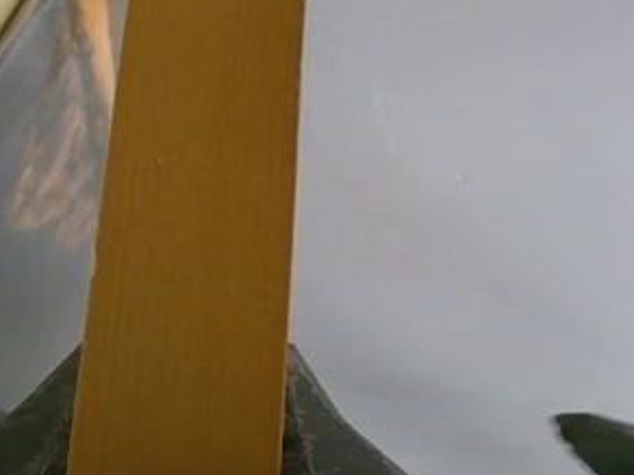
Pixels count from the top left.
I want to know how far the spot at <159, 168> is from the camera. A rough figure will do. About 10 centimeters.
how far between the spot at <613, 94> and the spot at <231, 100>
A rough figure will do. Close to 71 centimeters.
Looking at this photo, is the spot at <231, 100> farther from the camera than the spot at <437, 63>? no
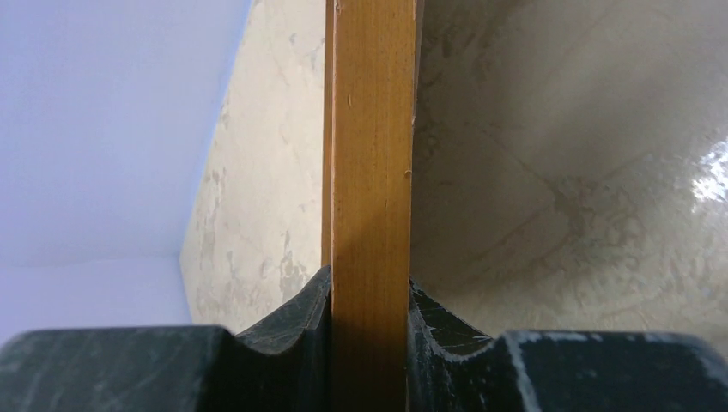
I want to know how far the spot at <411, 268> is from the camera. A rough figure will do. About 34 centimeters.
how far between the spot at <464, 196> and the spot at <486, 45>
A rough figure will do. Close to 11 centimeters.
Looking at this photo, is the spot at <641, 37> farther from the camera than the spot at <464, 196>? no
